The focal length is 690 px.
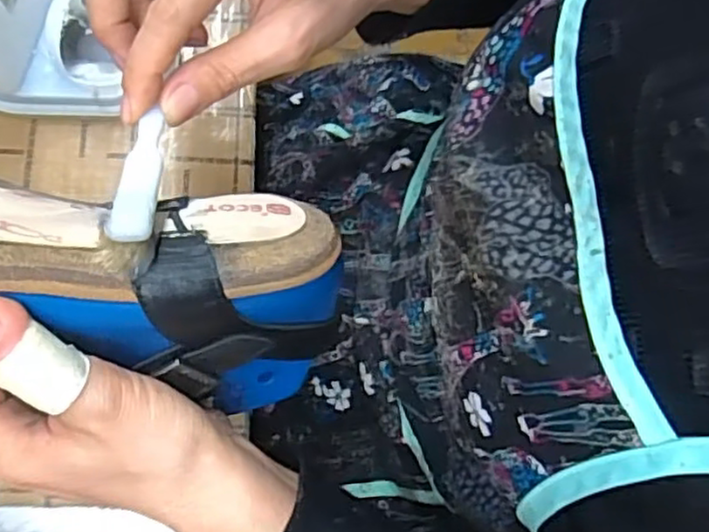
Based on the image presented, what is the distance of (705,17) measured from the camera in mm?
195

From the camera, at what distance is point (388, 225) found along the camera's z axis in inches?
16.65

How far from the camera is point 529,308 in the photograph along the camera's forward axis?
22.3cm

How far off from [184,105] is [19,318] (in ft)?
0.308

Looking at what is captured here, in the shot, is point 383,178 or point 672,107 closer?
point 672,107

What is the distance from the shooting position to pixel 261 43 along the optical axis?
0.806 feet

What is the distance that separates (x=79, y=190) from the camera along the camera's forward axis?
15.66 inches

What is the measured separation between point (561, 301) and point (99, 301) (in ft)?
0.466

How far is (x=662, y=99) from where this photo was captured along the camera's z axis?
19.8 centimetres

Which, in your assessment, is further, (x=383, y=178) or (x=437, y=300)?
(x=383, y=178)

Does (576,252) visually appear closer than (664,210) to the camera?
No

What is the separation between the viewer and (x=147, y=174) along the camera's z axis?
219mm

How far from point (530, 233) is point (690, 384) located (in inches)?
2.63

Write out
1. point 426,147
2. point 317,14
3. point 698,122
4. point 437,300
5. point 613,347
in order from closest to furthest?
point 698,122 → point 613,347 → point 317,14 → point 437,300 → point 426,147

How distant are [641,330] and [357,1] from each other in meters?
0.156

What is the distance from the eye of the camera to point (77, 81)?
36.9 cm

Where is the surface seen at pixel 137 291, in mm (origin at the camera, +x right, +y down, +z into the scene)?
(-71, 8, 216)

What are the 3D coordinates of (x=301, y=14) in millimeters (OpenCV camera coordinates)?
(-20, -94, 246)

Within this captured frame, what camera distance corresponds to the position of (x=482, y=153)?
0.262 metres

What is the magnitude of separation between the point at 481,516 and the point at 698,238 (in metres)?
0.245

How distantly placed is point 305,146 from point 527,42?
260 millimetres

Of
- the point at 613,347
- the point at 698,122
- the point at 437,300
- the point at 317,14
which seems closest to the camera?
the point at 698,122

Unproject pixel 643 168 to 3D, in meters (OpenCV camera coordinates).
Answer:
(0.078, -0.028, 0.199)
